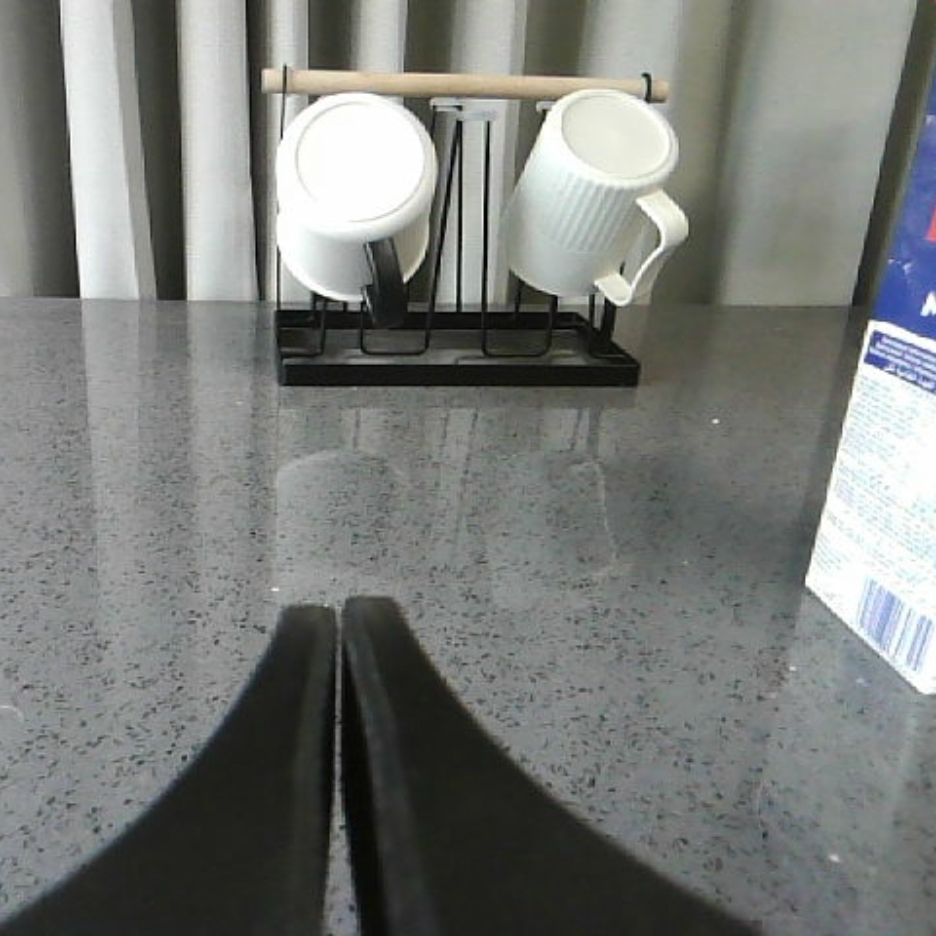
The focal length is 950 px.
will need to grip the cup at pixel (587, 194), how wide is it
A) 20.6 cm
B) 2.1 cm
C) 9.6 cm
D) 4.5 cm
C

